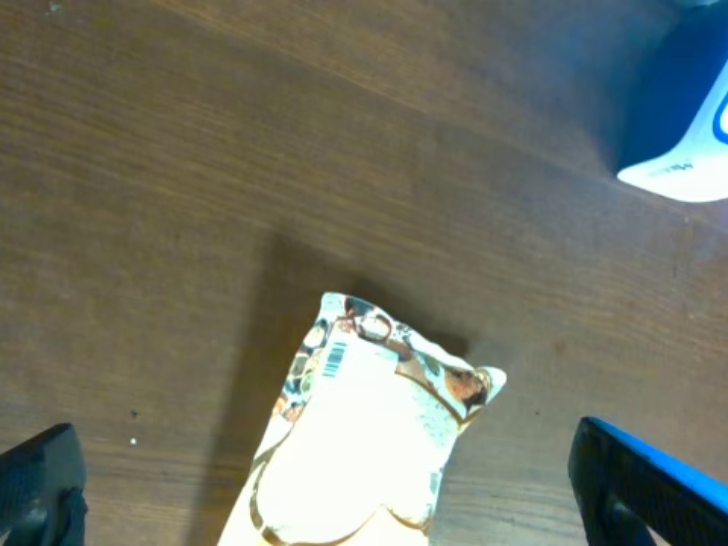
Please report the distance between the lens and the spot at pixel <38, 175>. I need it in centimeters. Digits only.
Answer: 25.1
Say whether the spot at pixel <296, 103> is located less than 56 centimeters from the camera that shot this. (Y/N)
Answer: Y
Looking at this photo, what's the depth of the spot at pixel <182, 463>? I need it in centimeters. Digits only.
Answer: 29.2
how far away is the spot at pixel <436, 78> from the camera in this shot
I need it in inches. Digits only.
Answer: 12.8
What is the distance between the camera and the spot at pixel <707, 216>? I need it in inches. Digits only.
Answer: 16.5
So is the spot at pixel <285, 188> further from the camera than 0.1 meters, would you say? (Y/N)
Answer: Y
